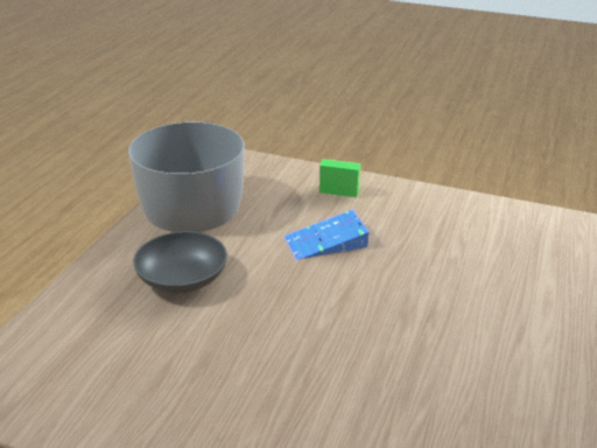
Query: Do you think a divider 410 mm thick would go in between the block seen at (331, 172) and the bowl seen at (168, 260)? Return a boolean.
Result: False
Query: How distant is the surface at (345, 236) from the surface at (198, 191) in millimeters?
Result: 219
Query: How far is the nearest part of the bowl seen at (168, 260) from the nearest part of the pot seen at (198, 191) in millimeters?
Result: 39
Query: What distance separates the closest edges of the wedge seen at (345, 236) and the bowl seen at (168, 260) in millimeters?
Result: 103
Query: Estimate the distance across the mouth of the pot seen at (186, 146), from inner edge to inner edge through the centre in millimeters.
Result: 168
